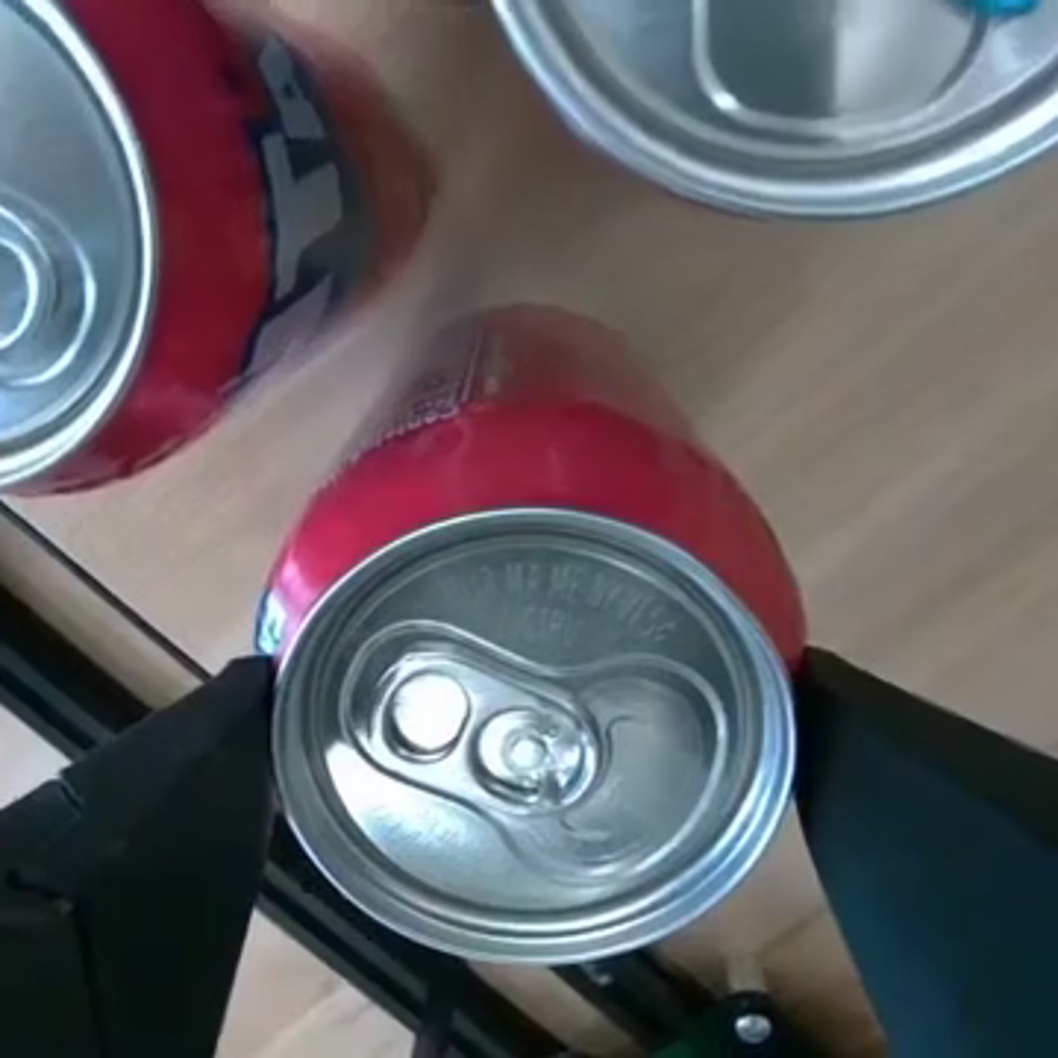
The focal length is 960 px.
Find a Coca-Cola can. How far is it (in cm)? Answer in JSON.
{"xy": [536, 627], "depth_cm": 9.2}
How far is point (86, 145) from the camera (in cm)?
8.1
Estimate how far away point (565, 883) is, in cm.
9.8
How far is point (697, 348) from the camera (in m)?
0.245
